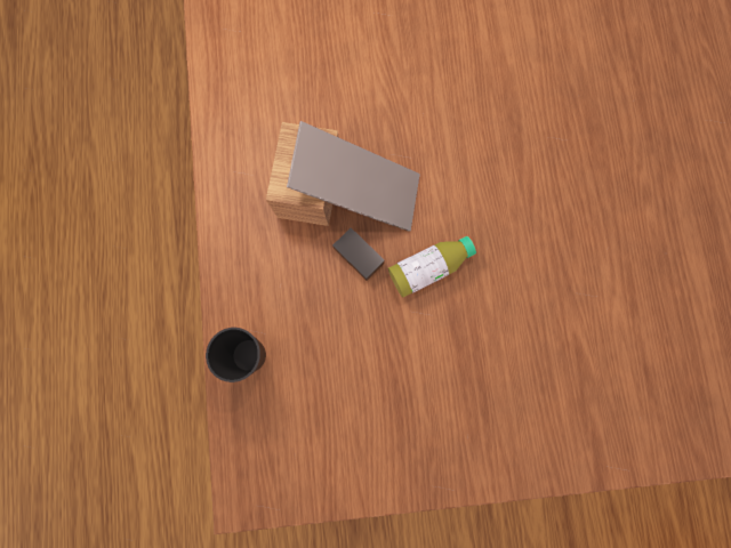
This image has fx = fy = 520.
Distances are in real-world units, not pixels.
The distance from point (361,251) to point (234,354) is 24.3 cm.
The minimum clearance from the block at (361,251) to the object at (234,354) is 17.4 cm.
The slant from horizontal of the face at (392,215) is 36°.
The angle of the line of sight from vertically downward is 10°.
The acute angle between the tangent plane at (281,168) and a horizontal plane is 0°.
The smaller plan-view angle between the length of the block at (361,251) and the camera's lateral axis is 45°.
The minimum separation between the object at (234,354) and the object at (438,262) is 21.0 cm.
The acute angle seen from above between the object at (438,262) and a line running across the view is 27°.
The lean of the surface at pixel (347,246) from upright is 90°.
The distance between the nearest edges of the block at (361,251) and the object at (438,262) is 1.2 cm.
